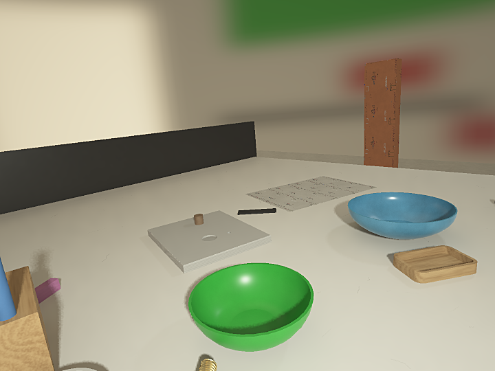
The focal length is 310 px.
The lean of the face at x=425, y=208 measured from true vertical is 41°.
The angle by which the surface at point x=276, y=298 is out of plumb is 50°.
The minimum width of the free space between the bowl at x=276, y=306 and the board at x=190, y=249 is 10 centimetres.
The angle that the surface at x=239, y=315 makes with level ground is 1°.
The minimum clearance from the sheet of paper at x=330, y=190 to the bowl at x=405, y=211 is 14 centimetres.
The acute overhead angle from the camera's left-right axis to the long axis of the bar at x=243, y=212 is 3°.
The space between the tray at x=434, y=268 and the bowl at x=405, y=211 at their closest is 2 centimetres.
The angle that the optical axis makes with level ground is 14°.
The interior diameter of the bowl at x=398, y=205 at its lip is 17 centimetres.
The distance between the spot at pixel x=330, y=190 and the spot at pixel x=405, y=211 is 26 centimetres.
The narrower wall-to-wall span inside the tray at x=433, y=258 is 5 centimetres.
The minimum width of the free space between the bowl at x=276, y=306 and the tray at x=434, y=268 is 16 centimetres.
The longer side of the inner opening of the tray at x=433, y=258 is 8 centimetres.
